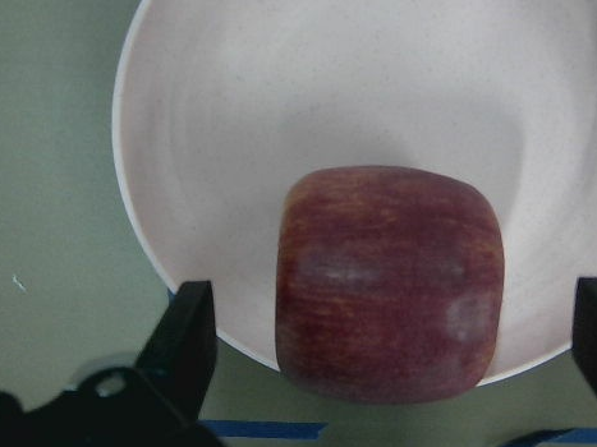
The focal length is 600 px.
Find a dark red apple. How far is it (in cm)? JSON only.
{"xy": [391, 262], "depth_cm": 15.9}
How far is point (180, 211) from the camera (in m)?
0.22
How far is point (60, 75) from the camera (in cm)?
21.6
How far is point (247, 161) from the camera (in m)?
0.22
